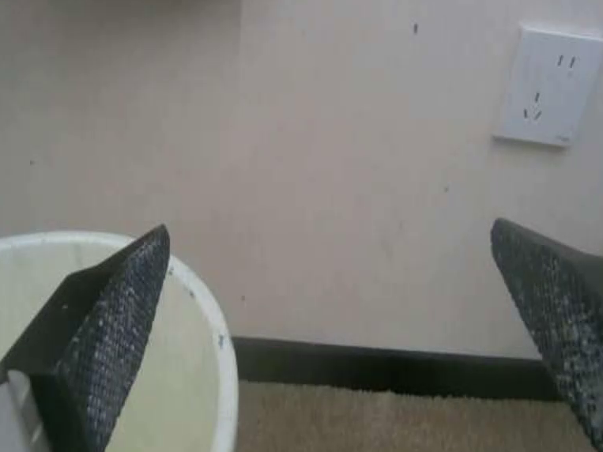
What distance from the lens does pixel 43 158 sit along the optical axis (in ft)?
1.40

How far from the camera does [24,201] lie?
0.44 m

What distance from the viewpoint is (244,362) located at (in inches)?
21.83

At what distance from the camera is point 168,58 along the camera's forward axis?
1.278 feet

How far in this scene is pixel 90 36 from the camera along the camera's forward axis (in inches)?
14.94

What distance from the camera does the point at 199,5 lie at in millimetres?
372

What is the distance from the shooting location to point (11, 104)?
0.40 metres

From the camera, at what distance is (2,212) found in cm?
44.9

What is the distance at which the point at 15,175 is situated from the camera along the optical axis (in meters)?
0.43
